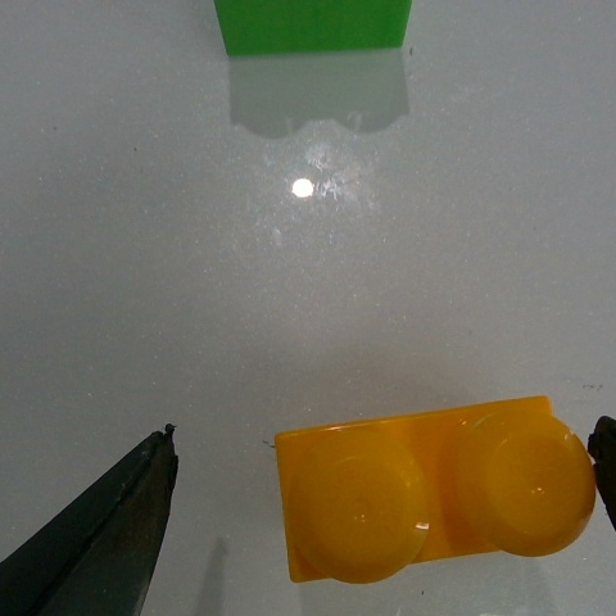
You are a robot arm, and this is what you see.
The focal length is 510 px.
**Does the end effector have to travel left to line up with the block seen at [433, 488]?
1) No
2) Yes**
1

